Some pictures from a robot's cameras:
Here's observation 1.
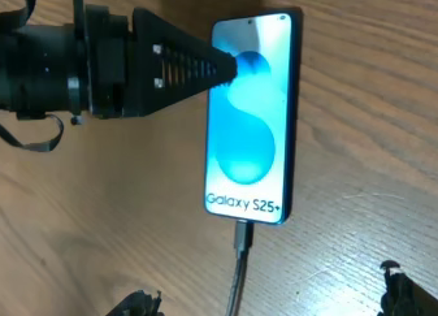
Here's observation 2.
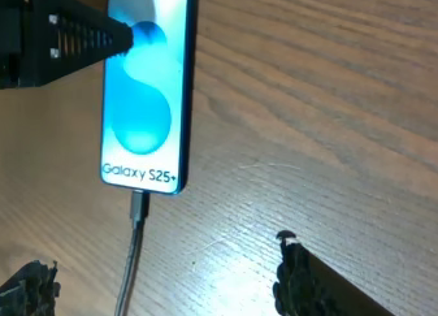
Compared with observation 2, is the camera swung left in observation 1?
yes
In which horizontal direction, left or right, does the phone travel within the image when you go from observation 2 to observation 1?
right
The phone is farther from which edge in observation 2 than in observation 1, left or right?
right
